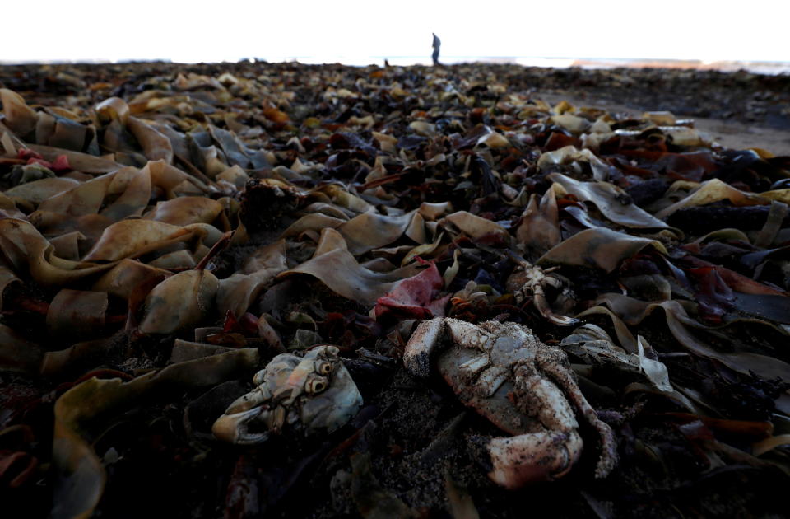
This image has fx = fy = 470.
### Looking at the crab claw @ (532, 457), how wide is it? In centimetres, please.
Somewhere near 2.8 cm.

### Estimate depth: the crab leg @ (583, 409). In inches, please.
Its depth is about 11.8 in.

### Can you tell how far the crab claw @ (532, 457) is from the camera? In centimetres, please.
The depth is 27.7 cm.

